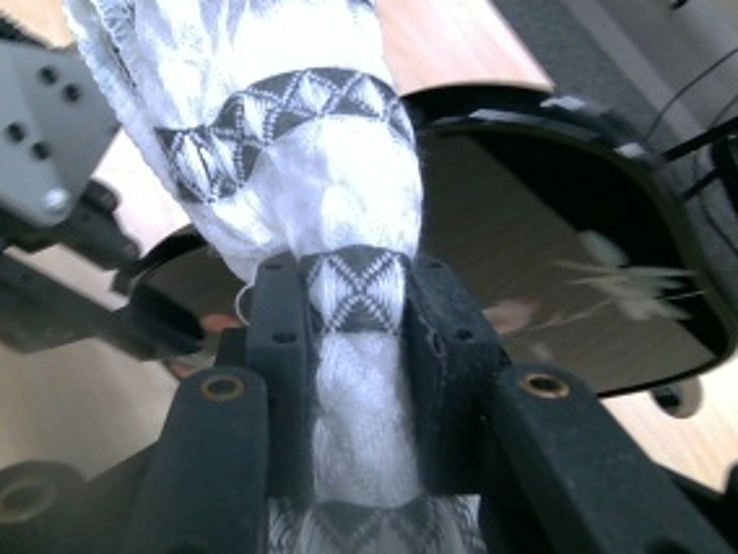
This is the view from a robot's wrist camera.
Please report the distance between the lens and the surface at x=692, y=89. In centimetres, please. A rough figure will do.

About 158 centimetres

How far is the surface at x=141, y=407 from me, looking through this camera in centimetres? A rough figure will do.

About 30 centimetres

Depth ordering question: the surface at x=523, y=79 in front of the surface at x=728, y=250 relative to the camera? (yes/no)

Yes

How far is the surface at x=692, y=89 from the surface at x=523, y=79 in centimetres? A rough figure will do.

About 135 centimetres

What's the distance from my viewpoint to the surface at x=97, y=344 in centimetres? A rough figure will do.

About 30 centimetres

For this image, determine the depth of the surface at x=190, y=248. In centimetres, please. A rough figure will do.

About 18 centimetres

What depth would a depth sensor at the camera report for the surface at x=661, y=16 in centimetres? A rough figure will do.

About 167 centimetres

